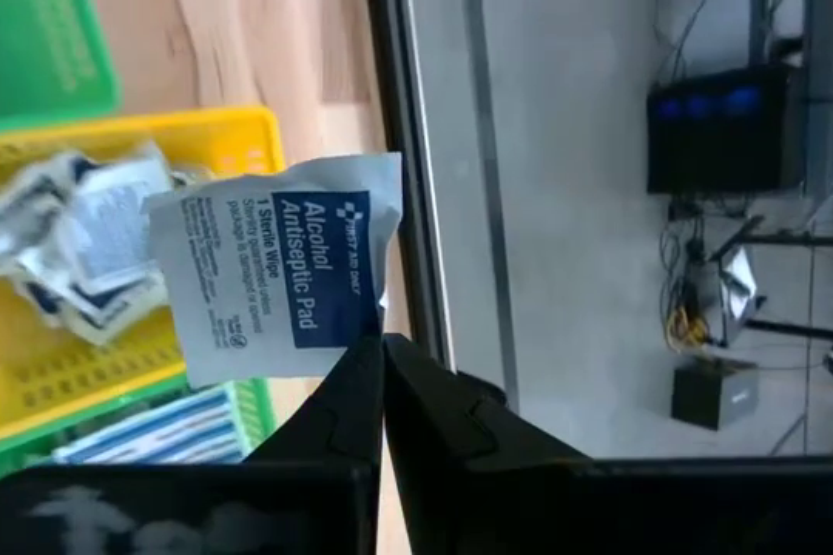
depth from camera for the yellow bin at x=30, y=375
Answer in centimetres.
23.0cm

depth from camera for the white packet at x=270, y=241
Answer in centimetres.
10.6cm

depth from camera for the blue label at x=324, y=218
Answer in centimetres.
10.4cm

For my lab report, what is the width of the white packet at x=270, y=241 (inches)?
1.9in

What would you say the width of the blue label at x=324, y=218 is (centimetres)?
1.8cm

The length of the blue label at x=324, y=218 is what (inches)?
1.3in

